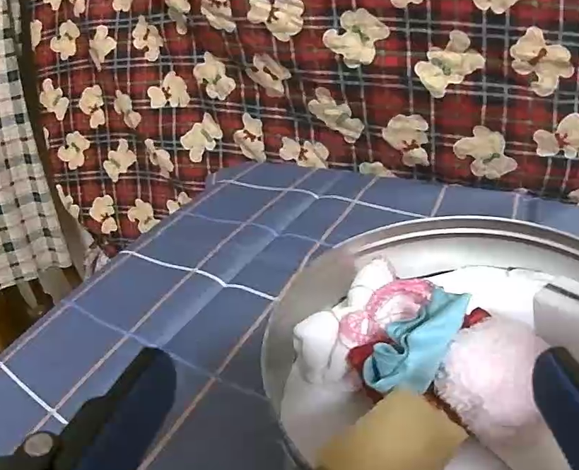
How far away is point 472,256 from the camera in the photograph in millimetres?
335

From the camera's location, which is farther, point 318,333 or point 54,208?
point 54,208

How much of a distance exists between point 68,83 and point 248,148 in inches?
15.53

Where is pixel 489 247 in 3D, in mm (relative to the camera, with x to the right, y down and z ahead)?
(162, 10, 326)

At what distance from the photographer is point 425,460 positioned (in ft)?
0.519

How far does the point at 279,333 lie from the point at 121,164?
624 millimetres

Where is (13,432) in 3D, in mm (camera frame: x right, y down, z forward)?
(-205, 140, 242)

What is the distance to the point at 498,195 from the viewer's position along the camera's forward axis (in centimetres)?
47.8

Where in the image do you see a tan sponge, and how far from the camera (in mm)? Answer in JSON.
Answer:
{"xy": [390, 451], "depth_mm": 159}

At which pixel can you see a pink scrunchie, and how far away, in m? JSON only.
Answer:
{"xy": [390, 307], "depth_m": 0.263}

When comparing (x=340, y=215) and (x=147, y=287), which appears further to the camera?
(x=340, y=215)

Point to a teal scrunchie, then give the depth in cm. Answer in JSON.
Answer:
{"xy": [421, 345], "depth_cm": 19.2}

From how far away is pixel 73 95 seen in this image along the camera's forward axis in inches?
28.03

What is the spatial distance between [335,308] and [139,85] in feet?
1.873

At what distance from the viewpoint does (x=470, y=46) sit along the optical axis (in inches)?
15.82

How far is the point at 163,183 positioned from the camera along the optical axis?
0.740 m

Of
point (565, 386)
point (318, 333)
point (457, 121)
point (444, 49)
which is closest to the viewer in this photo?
point (565, 386)

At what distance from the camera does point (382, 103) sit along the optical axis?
48.9cm

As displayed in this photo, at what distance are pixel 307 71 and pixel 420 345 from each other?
406 millimetres

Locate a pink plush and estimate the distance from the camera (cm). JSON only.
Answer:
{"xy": [489, 381], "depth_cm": 18.1}

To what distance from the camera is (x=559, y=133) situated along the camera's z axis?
1.329 feet
